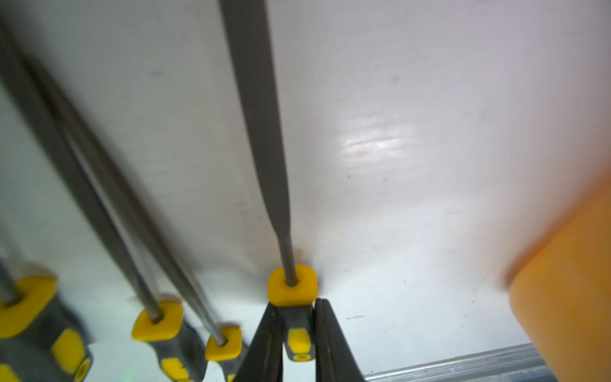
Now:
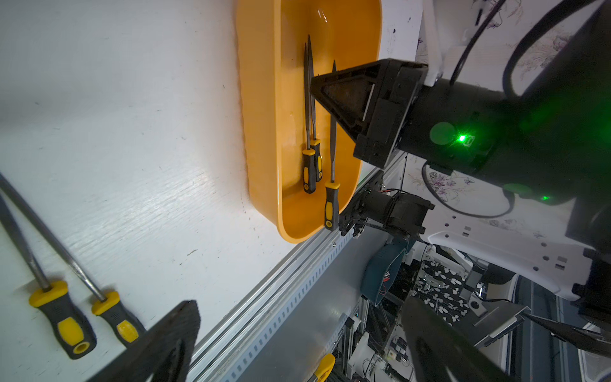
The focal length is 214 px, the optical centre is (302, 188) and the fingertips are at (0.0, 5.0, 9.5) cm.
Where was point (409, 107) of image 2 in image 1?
out of view
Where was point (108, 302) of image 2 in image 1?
[225, 350]
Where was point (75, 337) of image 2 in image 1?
[179, 375]
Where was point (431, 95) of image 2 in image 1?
out of view
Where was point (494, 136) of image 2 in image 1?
out of view
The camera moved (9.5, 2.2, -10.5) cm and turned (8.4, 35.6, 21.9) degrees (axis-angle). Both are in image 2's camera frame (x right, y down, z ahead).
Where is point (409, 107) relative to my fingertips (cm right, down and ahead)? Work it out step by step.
Match in image 1: out of view, so can't triangulate
Estimated depth ≈ 15.5 cm
Right of the camera ≈ 7.8 cm
Down from the camera ≈ -5.5 cm
Offset = (right, down, depth) - fingertips = (7.8, -5.5, 15.5) - (0.0, 5.0, 9.5) = (7.8, -10.5, 6.0) cm
Would closing now pinch that exact spot? no
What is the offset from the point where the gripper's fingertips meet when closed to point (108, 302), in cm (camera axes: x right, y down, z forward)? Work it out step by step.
Match in image 1: (225, 350)
Lens distortion: small
Without the rotation = (225, 350) rotated by (-8.4, -35.6, -21.9) degrees = (113, 578)
Disparity in y = 578 - 302 = 276 px
Pixels from centre = 578 - 188 = 390 px
Depth = (focal length · move down - pixels from centre · move ahead) / disparity = (214 · 2.2 - 390 · (-10.5)) / 276 = (470.8 - (-4095)) / 276 = 4565.8 / 276 = 16.5 cm
Right of the camera ≈ -15.0 cm
Down from the camera ≈ 8.2 cm
Offset = (right, down, depth) - fingertips = (-15.0, 8.2, 16.5) - (0.0, 5.0, 9.5) = (-15.0, 3.2, 7.0) cm
Would closing now pinch that exact spot? no
